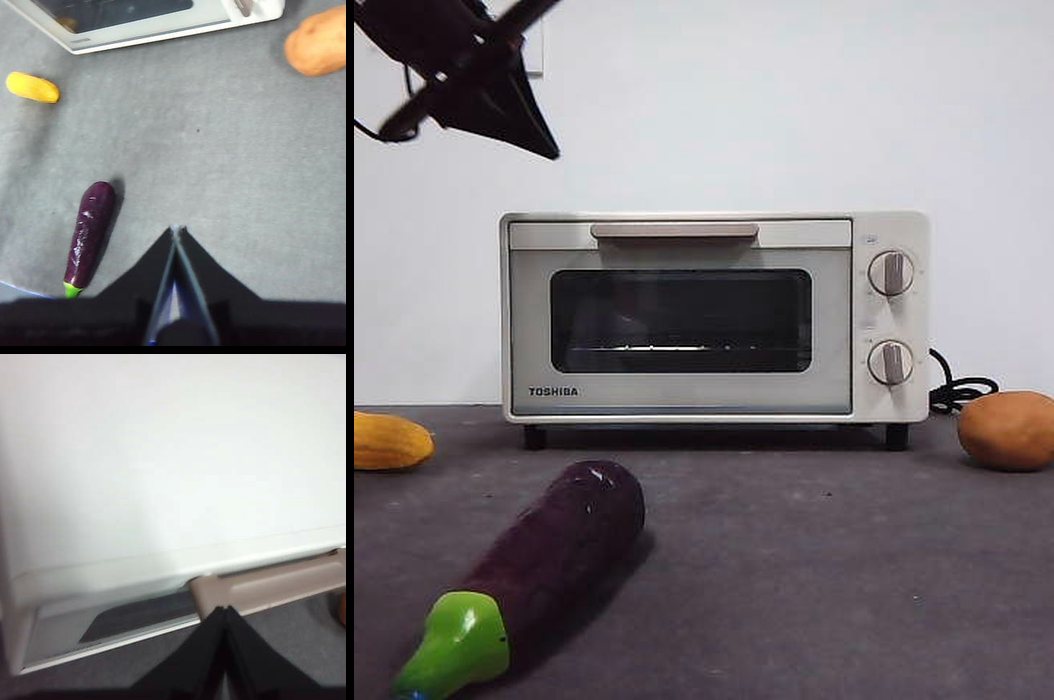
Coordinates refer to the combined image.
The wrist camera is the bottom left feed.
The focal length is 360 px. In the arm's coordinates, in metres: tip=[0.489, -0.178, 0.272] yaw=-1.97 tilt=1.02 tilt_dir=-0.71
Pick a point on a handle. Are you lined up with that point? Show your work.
Handle: pixel (278, 583)
Spot straight below the gripper: (180, 665)
Offset right in the picture ≈ 0.064 m
Offset up in the picture ≈ 0.060 m
Picture right, in the arm's axes = (cos(yaw), sin(yaw)) = (cos(-1.97), sin(-1.97)) = (-0.389, -0.921)
Picture up, in the arm's axes = (-sin(yaw), cos(yaw)) = (0.921, -0.389)
Move = offset right × picture right + offset up × picture up = 0.064 × (-0.389, -0.921) + 0.060 × (0.921, -0.389) = (0.030, -0.082) m
New position = tip + move = (0.489, -0.178) + (0.030, -0.082) = (0.519, -0.260) m
Distance to move = √(0.030² + (-0.082)²) = 0.087 m
Lined up (within 0.02 m)? 0.087 ≥ 0.02, so no
